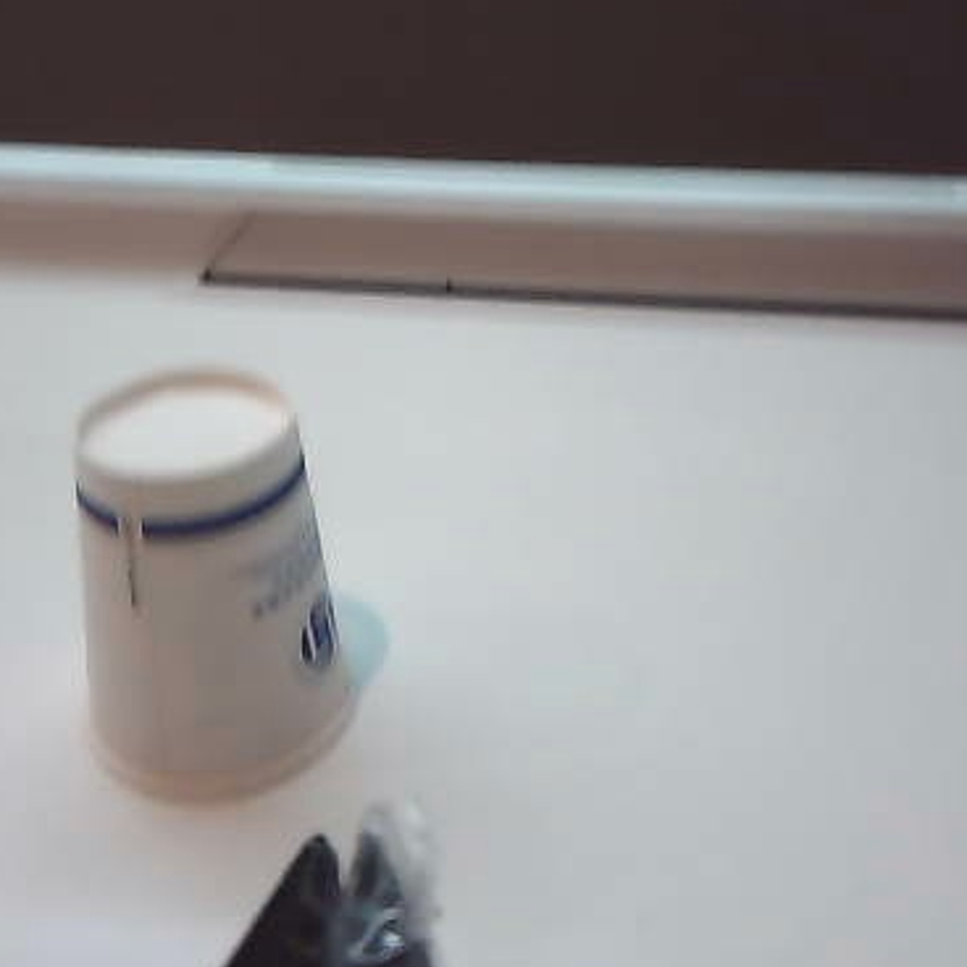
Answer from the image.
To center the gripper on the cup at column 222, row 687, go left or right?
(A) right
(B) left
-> (B)
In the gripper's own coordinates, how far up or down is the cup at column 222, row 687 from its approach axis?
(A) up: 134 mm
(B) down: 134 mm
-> (B)
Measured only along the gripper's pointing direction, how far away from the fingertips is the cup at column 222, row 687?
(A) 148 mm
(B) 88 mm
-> (A)
